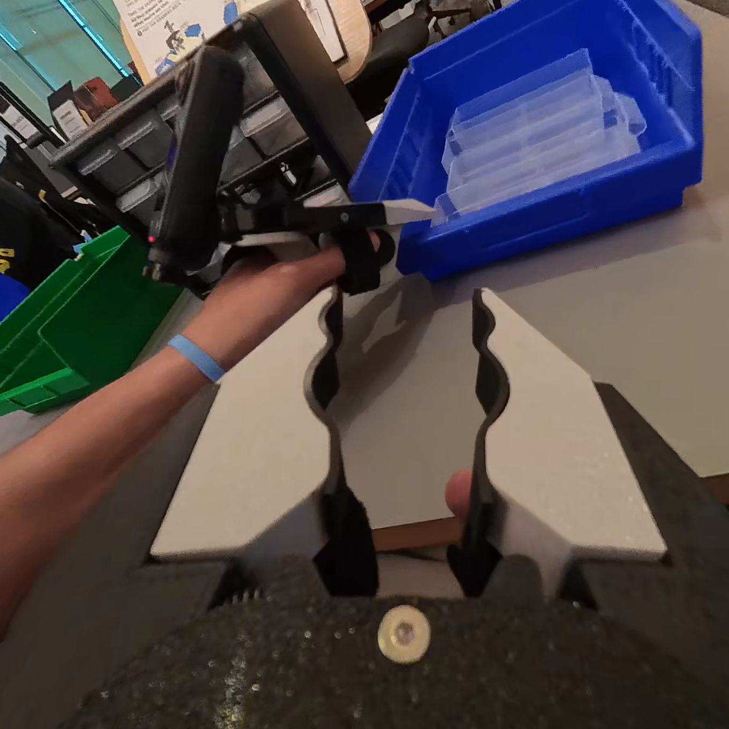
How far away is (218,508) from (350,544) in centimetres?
16.9

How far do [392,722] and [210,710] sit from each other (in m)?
0.018

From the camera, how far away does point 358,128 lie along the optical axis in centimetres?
49.9

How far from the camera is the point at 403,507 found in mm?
239

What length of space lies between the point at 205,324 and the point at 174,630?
23.1cm

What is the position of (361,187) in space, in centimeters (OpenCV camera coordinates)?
(-0.1, -13.5, 32.1)

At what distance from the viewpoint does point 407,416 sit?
0.279 m

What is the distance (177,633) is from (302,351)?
0.199ft

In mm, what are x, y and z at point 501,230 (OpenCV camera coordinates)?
(97, -94, 288)

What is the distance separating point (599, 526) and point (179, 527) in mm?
63

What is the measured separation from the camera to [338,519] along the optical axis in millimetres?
83

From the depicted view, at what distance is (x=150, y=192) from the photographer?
1.551 feet

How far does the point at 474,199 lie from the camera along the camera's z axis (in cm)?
35.8

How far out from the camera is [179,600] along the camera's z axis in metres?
0.062

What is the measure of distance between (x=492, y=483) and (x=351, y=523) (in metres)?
0.175

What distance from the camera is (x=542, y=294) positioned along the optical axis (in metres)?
0.278

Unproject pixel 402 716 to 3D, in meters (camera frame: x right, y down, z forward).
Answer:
(0.004, 0.035, 0.046)

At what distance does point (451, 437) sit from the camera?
24.9 cm
